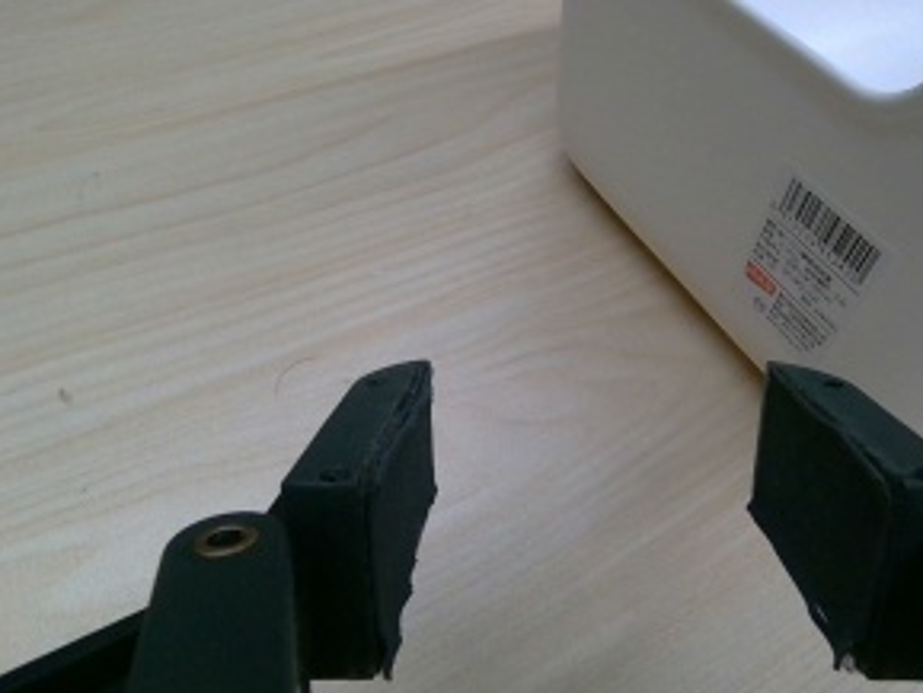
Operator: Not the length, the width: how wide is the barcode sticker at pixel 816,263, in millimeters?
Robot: Maybe 26 mm.
